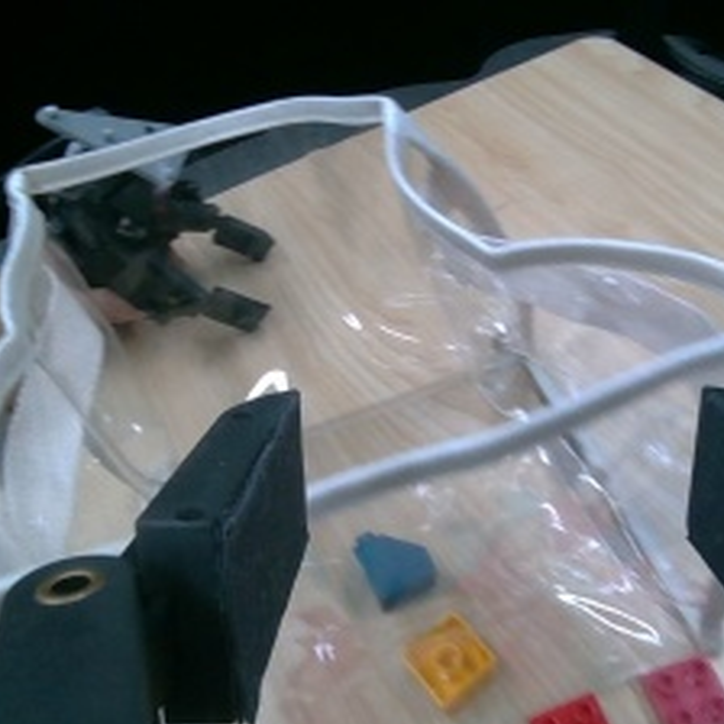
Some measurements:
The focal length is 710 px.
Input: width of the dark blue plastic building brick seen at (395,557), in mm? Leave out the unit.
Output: 31
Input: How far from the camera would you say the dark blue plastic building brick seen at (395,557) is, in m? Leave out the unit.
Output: 0.358
